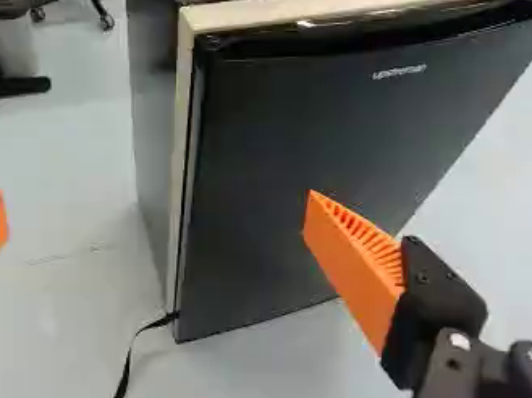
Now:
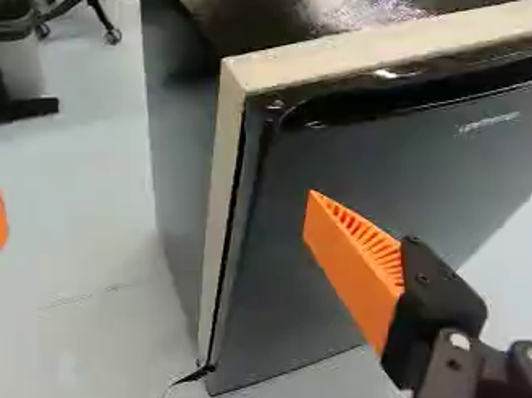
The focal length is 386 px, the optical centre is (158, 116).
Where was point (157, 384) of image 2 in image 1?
[128, 331]
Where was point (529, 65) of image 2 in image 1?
[440, 26]
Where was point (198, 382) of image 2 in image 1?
[164, 329]
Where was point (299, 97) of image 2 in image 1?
[237, 36]
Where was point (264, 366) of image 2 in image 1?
[226, 316]
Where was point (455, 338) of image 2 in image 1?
on the gripper
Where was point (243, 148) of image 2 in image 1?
[195, 83]
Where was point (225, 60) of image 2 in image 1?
[181, 9]
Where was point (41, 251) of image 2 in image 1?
[27, 215]
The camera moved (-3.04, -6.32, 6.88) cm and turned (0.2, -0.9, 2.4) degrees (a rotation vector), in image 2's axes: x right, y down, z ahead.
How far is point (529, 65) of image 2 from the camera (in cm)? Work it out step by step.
Same point in image 1: (440, 26)
Lens distortion: too large to triangulate
Depth by eye ≈ 34.3 cm
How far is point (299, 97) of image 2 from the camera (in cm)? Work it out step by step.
Same point in image 1: (237, 36)
Lens distortion: small
Corrected for the turn = (237, 36) rotated by (-0.2, 0.9, -2.4) degrees = (240, 34)
Disparity in y = 34 - 97 = -63 px
Pixels from centre = 34 - 116 = -82 px
Depth = (focal length × move down - pixels from centre × move ahead) / disparity = (386 × (-6.32) - (-82) × 6.88) / (-63) = (-2439.52 - (-564.16)) / (-63) = -1875.36 / (-63) = 29.8 cm
